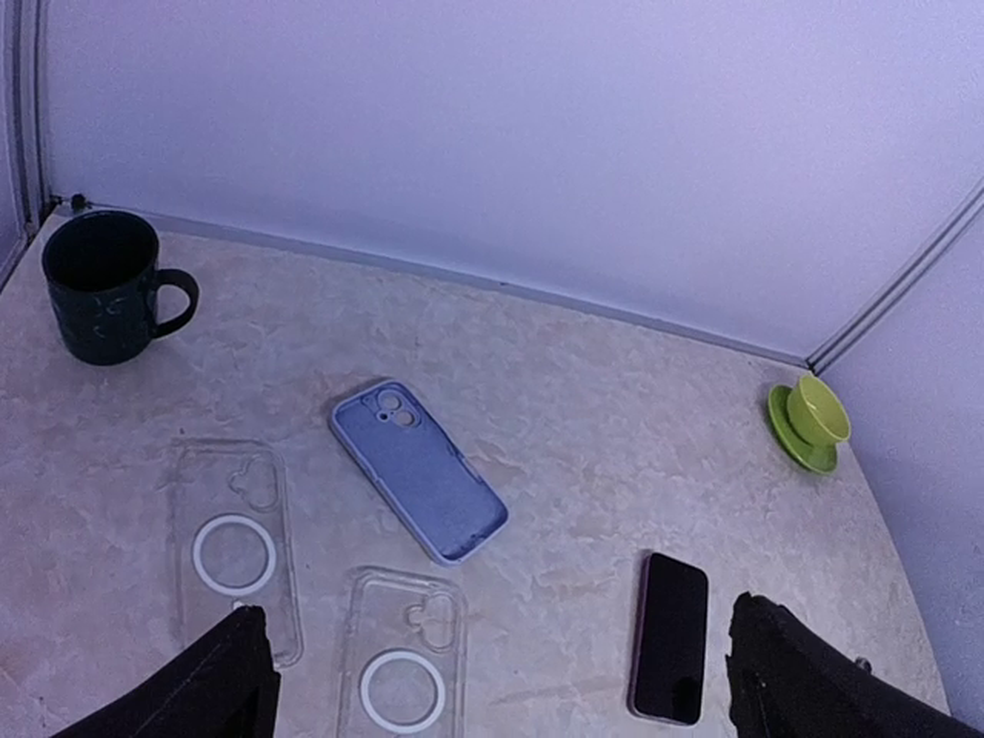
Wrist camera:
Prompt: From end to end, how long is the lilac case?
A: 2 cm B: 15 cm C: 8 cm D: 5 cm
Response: B: 15 cm

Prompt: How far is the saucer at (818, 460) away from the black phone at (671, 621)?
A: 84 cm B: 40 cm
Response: B: 40 cm

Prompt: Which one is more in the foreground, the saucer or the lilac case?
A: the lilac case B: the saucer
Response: A: the lilac case

